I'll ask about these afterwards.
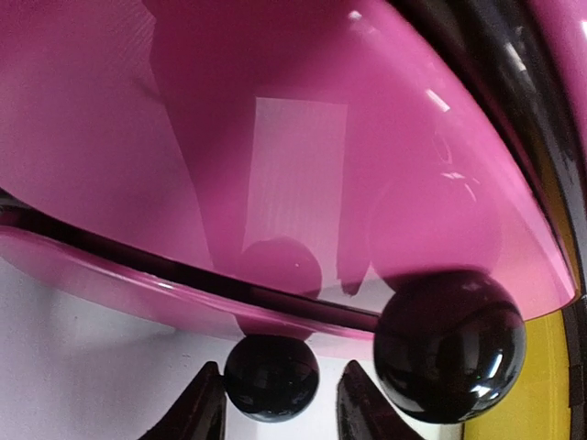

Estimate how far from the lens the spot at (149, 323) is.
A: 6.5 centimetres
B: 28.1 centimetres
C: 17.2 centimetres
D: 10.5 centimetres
D: 10.5 centimetres
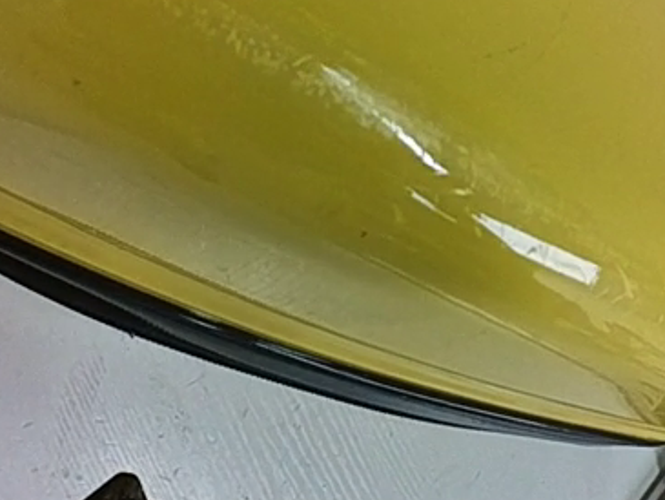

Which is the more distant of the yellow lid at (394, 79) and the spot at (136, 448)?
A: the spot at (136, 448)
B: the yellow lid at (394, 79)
A: the spot at (136, 448)
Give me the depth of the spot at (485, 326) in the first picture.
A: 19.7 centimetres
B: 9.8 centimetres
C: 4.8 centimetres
C: 4.8 centimetres
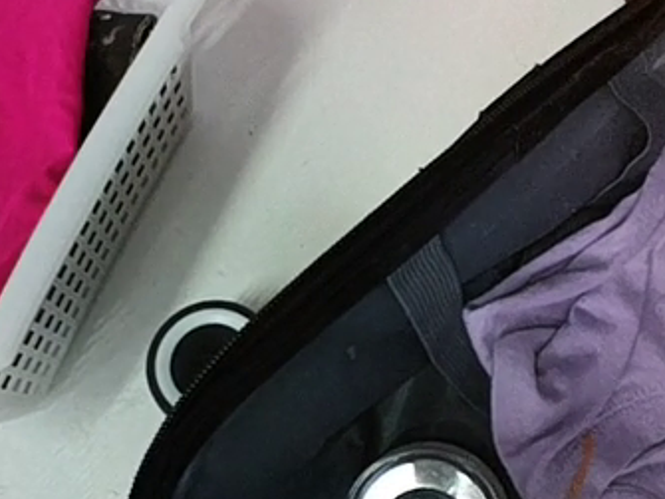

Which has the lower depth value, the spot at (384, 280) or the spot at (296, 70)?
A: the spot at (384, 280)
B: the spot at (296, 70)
A: the spot at (384, 280)
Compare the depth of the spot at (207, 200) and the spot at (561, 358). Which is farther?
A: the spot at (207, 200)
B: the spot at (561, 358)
A: the spot at (207, 200)
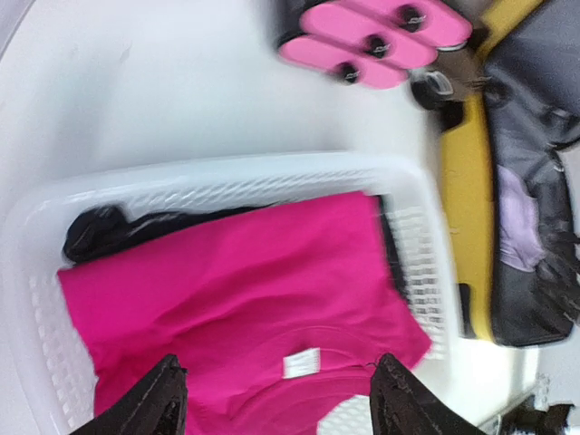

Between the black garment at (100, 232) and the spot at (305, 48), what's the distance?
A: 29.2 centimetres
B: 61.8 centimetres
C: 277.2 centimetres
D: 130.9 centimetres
A: 29.2 centimetres
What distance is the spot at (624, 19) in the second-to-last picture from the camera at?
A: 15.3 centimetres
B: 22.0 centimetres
B: 22.0 centimetres
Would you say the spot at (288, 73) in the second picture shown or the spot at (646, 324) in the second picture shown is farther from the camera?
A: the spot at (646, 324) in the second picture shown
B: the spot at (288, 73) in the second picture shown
A: the spot at (646, 324) in the second picture shown
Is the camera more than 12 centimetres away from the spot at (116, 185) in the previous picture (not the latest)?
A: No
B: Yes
B: Yes
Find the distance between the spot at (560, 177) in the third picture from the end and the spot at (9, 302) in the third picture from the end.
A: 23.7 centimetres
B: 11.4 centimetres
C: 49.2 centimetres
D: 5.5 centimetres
A: 23.7 centimetres
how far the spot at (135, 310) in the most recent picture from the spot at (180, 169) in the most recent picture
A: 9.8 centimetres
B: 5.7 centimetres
A: 9.8 centimetres
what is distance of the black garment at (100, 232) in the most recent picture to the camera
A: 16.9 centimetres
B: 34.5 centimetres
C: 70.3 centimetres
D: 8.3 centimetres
A: 16.9 centimetres
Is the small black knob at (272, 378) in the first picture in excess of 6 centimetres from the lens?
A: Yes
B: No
A: Yes
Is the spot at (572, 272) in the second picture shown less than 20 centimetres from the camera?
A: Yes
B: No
A: Yes
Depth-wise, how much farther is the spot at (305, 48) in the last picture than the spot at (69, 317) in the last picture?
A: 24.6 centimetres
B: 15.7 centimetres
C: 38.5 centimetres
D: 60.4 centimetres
B: 15.7 centimetres
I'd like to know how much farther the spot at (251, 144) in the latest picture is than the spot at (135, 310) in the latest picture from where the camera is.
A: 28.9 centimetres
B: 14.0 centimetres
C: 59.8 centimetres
B: 14.0 centimetres
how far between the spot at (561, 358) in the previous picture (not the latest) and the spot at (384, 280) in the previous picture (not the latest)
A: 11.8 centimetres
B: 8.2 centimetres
B: 8.2 centimetres
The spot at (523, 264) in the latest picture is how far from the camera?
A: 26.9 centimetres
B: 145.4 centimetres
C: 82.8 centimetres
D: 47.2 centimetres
D: 47.2 centimetres
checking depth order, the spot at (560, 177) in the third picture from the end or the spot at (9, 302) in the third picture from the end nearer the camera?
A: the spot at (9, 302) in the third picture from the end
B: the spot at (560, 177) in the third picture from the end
B: the spot at (560, 177) in the third picture from the end
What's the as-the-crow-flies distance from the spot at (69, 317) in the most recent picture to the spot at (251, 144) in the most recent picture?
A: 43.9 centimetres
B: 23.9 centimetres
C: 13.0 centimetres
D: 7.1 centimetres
B: 23.9 centimetres
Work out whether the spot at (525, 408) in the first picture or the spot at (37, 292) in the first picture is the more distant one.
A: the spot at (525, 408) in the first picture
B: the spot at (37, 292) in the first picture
A: the spot at (525, 408) in the first picture
